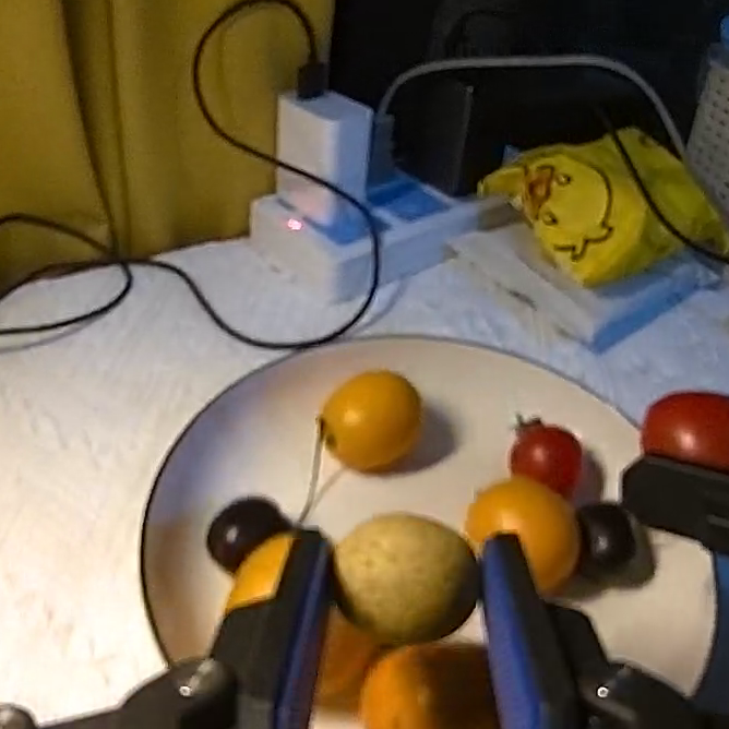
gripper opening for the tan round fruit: 2.4 cm
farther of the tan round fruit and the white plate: The white plate
